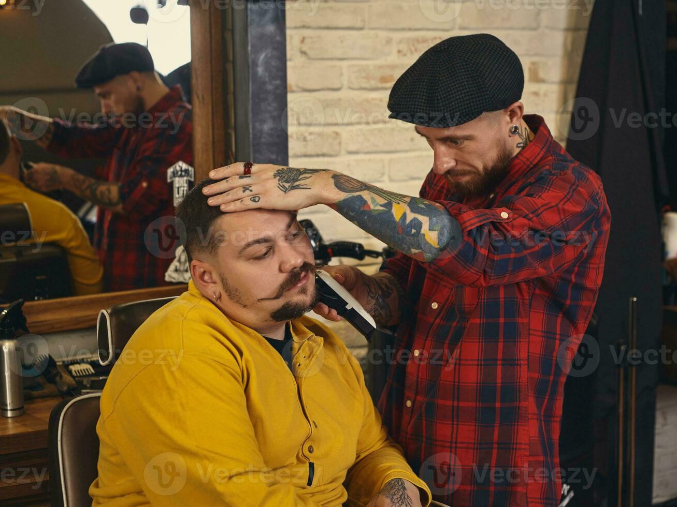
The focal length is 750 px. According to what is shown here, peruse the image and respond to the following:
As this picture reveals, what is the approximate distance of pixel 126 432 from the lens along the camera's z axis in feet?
4.43

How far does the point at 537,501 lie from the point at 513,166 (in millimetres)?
740

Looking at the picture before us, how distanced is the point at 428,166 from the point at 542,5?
0.69 metres

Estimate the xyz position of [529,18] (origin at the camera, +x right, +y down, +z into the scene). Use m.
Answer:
(0.65, -0.81, 2.56)

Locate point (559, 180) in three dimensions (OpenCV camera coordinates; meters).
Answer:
(0.47, -0.15, 1.58)

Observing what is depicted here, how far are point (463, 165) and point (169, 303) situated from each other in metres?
0.70

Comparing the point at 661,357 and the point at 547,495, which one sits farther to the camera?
the point at 661,357

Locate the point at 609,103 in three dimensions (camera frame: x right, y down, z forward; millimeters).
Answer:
(882, -489, 2431)

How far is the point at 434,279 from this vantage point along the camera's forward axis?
5.71 ft

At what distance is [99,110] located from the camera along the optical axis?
2.18m

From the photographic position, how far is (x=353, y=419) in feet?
5.51

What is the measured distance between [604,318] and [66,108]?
1816 millimetres

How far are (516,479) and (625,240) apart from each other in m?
1.14

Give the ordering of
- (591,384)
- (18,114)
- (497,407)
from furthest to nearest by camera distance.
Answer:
(591,384) > (18,114) > (497,407)

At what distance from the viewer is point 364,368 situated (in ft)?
8.16

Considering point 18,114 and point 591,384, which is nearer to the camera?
point 18,114

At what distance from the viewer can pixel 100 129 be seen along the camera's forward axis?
2.19 metres

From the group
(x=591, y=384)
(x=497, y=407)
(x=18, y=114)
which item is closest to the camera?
(x=497, y=407)

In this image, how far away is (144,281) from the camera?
2.33 m

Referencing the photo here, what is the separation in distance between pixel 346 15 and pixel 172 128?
0.64 meters

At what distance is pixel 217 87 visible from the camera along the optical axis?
91.1 inches

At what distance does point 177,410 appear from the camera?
131cm

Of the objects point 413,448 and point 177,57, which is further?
point 177,57
